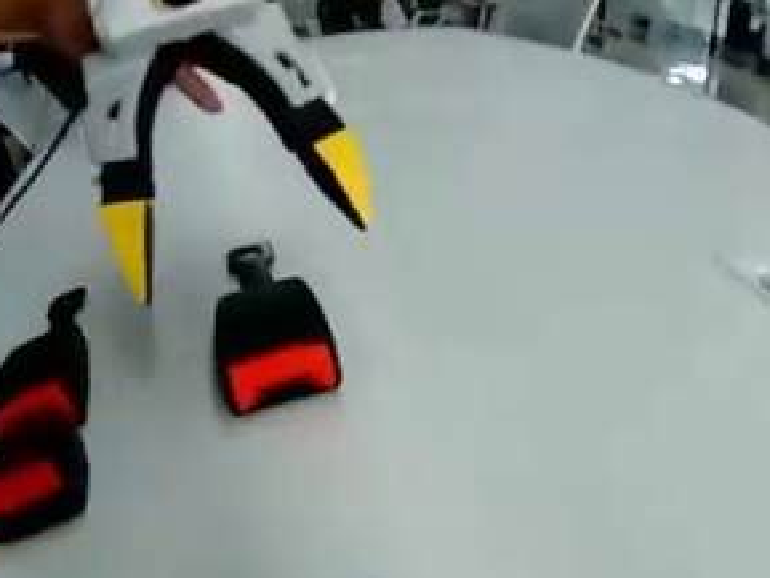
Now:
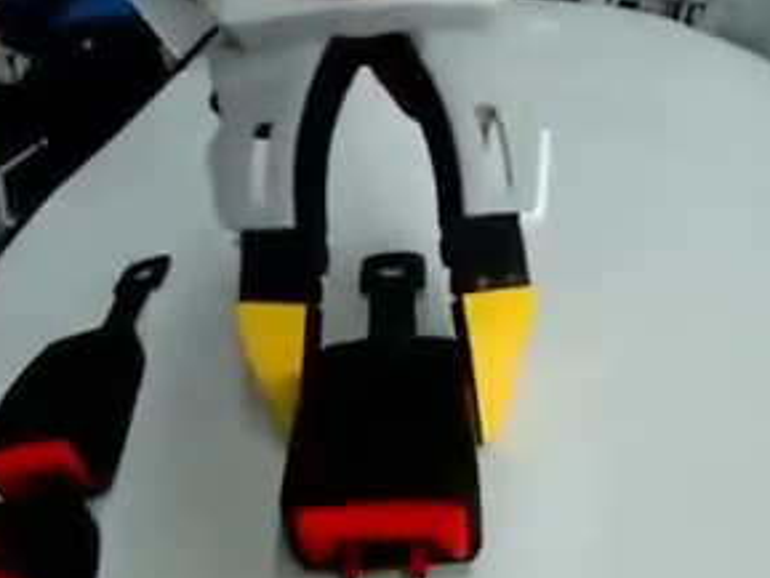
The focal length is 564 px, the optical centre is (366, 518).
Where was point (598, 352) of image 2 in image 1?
[403, 273]
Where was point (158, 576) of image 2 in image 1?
[135, 458]
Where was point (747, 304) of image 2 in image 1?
[514, 223]
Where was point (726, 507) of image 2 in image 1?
[508, 332]
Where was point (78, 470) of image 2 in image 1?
[66, 405]
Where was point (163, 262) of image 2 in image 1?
[80, 291]
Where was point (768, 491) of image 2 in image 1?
[540, 318]
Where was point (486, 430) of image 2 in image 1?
[333, 321]
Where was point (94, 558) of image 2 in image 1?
[86, 458]
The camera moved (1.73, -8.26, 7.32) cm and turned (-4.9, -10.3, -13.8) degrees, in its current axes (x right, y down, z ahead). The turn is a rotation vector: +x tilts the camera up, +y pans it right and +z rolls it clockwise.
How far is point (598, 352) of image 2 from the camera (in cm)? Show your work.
Match in image 1: (403, 273)
Lens distortion: too large to triangulate
Estimated depth ≈ 19.6 cm
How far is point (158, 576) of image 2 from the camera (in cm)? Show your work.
Match in image 1: (135, 458)
Lens distortion: too large to triangulate
Estimated depth ≈ 16.6 cm
